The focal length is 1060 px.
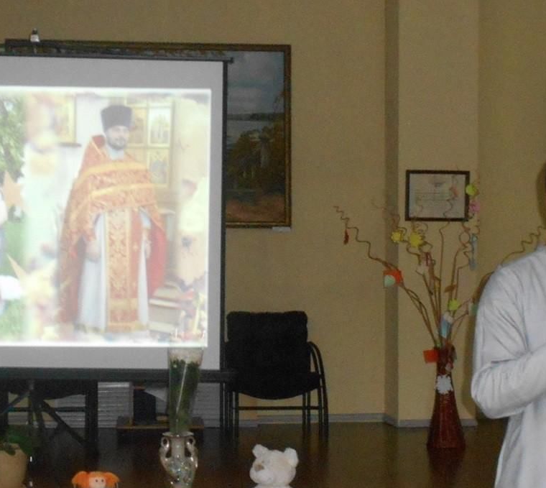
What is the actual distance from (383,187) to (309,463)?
2.47 meters

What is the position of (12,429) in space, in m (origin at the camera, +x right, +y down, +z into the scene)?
(-1.16, 0.82, 4.65)

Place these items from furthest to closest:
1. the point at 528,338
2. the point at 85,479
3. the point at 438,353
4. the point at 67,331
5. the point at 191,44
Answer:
1. the point at 191,44
2. the point at 438,353
3. the point at 67,331
4. the point at 85,479
5. the point at 528,338

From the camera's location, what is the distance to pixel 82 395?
6.04 meters

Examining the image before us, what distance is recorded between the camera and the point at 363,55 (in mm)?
6923

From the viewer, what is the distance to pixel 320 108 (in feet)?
22.6

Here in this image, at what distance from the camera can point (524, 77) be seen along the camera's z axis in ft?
23.0

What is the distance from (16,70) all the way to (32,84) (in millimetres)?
93

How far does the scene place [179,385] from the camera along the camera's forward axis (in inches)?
136

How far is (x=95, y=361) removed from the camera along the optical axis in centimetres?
436

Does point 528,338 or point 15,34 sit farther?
point 15,34

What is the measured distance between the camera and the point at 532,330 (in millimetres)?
2202

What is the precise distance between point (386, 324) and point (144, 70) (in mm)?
3017

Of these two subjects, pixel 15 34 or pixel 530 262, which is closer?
pixel 530 262

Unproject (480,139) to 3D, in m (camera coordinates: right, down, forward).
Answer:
(1.35, -0.68, 6.99)

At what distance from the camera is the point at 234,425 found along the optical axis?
592 centimetres

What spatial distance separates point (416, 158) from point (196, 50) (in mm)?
1535

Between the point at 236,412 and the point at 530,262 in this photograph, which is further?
the point at 236,412

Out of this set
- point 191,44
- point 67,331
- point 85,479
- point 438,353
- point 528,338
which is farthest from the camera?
point 191,44

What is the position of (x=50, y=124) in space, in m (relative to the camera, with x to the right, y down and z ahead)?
(-0.93, -0.50, 4.47)

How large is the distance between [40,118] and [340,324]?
298cm

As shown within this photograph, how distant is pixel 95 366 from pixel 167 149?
3.11 ft

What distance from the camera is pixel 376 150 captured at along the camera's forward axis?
694cm
